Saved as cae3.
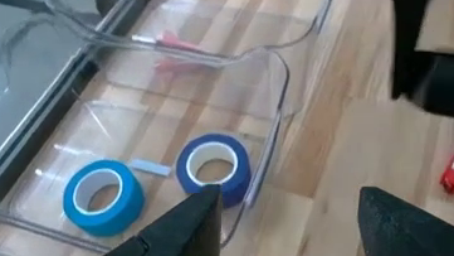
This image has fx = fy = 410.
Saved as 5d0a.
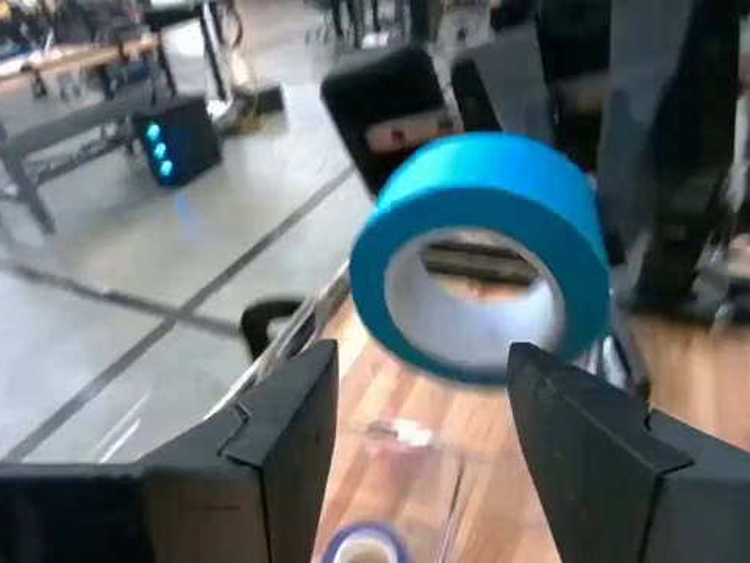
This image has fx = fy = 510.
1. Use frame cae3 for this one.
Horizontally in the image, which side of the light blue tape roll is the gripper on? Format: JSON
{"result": "right"}
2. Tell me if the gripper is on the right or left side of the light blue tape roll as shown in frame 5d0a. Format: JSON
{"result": "left"}
